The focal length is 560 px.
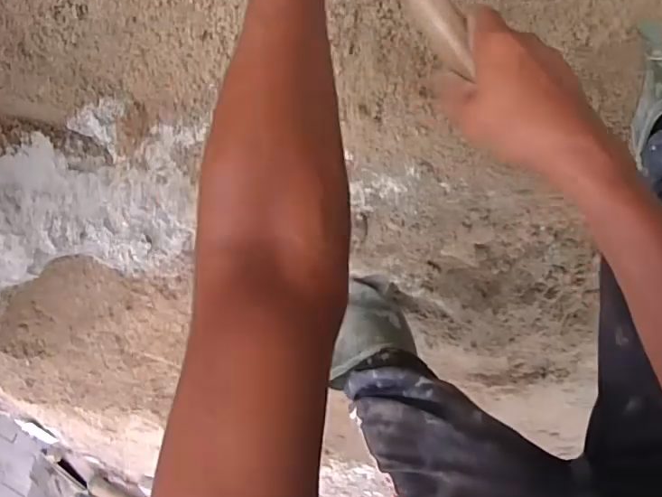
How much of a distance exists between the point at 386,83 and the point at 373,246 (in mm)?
280

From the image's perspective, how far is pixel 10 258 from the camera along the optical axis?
90.0cm

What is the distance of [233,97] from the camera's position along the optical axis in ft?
0.98

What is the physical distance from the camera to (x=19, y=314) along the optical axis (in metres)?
1.24

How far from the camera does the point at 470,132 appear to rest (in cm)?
33.0

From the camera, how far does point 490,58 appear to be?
1.033ft

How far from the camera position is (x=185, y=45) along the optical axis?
2.703 ft

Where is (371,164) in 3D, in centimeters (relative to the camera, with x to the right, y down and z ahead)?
(5.6, -11.7, 77.1)

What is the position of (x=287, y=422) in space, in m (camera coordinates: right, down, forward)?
(-0.022, 0.075, 0.235)

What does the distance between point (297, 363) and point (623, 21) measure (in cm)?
56.3

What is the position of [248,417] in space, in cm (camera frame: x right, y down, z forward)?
(-3.7, 7.0, 22.5)

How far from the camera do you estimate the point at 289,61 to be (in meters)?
0.31

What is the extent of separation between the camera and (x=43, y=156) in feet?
2.99

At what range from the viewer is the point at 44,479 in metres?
2.58
